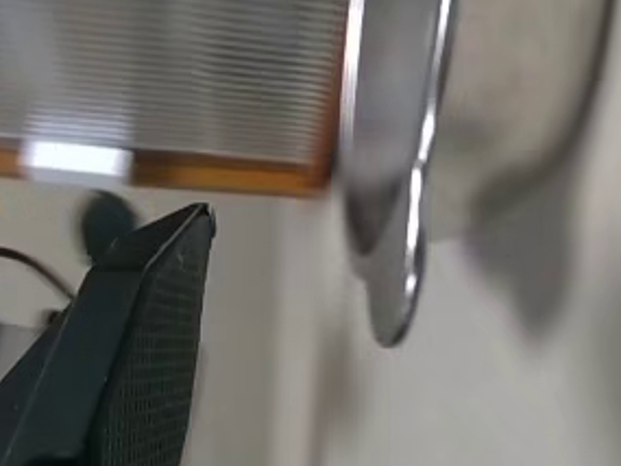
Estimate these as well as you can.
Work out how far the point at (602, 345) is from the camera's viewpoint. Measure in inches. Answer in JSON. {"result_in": 6.4}
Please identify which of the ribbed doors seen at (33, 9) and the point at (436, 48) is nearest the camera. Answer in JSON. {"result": "point at (436, 48)"}
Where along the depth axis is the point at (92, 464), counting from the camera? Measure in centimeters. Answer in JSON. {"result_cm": 6.9}
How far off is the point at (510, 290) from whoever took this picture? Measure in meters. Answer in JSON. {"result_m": 0.207}
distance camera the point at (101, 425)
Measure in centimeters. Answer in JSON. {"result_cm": 7.1}
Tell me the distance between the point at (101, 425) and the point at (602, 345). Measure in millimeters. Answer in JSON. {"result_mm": 117}
